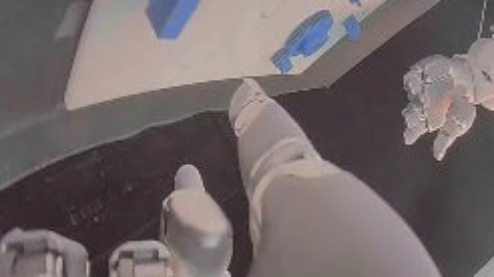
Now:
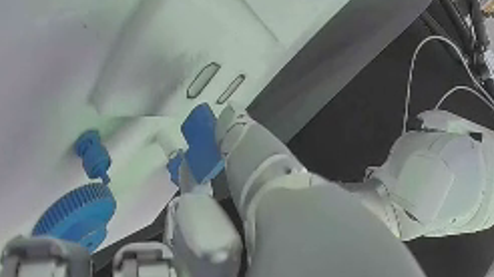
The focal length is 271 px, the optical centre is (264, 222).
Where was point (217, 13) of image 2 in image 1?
out of view
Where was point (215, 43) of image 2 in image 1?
out of view
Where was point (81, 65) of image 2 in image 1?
out of view
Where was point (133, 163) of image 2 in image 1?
[339, 7]
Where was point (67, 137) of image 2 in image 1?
out of view
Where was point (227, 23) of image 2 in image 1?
out of view
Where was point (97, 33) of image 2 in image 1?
out of view
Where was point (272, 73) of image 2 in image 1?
out of view
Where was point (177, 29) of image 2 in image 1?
out of view
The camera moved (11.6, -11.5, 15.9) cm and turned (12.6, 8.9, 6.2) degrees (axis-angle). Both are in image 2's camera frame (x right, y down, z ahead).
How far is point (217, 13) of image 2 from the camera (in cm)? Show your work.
In image 1: out of view, so can't triangulate
Depth by eye ≈ 11.1 cm
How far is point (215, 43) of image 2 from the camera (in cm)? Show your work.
In image 1: out of view, so can't triangulate
Depth by eye ≈ 12.5 cm
